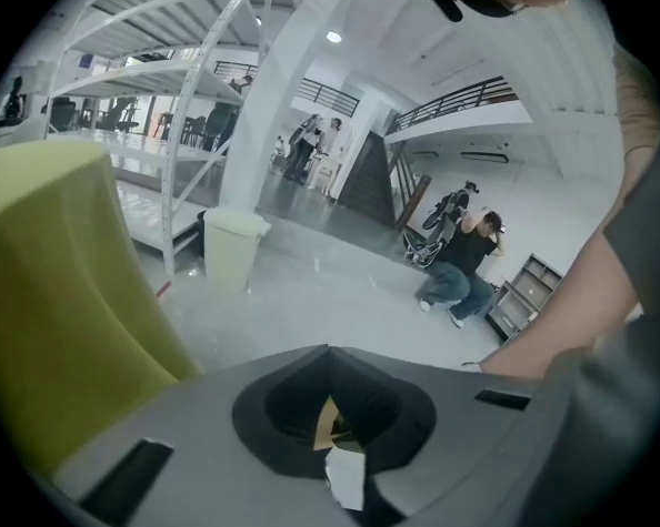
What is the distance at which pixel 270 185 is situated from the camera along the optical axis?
2106mm

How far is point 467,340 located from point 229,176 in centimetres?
258.6

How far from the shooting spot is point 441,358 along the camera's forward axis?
1062 millimetres

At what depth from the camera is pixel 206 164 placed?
2.444ft

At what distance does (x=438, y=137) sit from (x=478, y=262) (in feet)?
11.08

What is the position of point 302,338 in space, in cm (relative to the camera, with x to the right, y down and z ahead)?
(-14.1, 39.3, 82.3)

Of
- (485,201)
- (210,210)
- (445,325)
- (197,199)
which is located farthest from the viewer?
(485,201)

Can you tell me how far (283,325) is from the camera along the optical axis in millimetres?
842

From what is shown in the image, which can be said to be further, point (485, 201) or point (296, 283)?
point (485, 201)

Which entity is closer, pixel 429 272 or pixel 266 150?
pixel 266 150

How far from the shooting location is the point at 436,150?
142.06 inches

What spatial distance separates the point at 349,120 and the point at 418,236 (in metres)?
4.99

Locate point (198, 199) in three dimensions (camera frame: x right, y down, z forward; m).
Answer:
(-1.082, -0.519, 1.109)

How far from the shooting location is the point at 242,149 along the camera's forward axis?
32.48 inches

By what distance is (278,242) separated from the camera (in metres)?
1.34

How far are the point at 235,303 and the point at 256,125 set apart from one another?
1026 mm

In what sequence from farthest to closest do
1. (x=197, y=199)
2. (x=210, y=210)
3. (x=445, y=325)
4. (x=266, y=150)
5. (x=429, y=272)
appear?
(x=429, y=272)
(x=445, y=325)
(x=197, y=199)
(x=266, y=150)
(x=210, y=210)

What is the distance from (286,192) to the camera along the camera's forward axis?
2123 millimetres

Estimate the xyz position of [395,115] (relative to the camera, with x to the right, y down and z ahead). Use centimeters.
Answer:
(248.5, -565.9, 482.6)

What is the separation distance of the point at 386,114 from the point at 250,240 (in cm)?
738.2

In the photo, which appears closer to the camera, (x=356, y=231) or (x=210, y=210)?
(x=210, y=210)

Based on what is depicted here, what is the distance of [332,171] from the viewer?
10.686 ft

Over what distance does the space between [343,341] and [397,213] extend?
3620 mm
